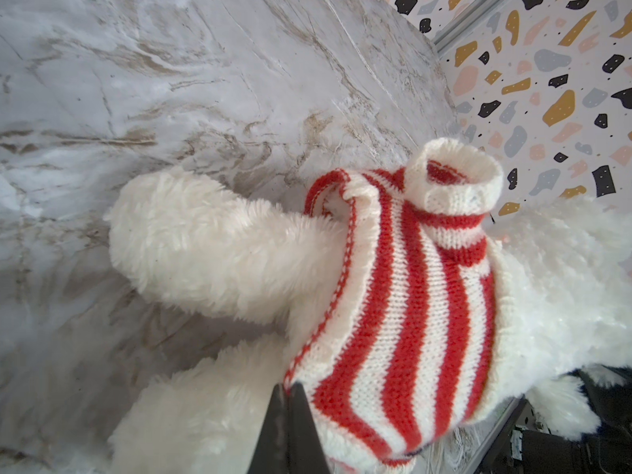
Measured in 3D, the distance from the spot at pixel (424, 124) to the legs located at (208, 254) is 19.9 inches.
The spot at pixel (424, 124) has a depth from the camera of 20.1 inches.
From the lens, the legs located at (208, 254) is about 4.3 inches away.
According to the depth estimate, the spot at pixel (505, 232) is 6.7 inches from the camera.
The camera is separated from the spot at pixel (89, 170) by 5.6 inches.
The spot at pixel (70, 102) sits 5.8 inches from the camera.
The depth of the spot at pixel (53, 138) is 5.4 inches.
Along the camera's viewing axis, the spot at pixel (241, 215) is 4.6 inches out.
